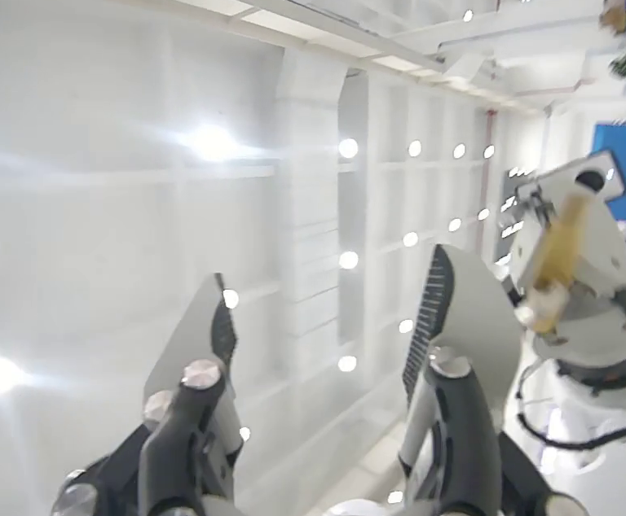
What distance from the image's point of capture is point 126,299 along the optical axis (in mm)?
2889

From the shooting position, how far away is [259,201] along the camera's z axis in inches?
146.44

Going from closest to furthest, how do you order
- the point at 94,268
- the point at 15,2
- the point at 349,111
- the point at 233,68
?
the point at 15,2 → the point at 94,268 → the point at 233,68 → the point at 349,111

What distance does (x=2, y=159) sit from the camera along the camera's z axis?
82.90 inches

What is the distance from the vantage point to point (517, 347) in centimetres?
10.4

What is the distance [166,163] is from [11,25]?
1185 mm

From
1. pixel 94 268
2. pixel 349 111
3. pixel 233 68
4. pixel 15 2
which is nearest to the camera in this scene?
pixel 15 2

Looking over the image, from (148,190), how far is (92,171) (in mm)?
428

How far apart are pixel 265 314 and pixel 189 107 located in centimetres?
213.0

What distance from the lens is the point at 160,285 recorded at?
307.6cm

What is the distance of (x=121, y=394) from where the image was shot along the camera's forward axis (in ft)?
9.55

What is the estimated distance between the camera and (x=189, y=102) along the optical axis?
297.6 centimetres

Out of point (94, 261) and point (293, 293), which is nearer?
point (94, 261)

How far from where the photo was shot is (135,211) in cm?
281.6

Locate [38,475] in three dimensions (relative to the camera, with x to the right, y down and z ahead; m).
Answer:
(-1.922, 1.529, 2.524)

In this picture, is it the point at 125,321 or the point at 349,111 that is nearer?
the point at 125,321

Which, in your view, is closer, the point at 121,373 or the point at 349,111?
the point at 121,373

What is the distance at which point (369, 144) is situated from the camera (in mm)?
4673

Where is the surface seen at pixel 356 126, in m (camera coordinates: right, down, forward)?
(0.536, -1.512, 4.515)

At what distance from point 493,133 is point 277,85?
4935mm

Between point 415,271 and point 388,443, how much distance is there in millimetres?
2616

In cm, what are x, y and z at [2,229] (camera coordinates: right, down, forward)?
(-181.1, -17.8, 218.1)

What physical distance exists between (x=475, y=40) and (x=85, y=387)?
484.0 cm
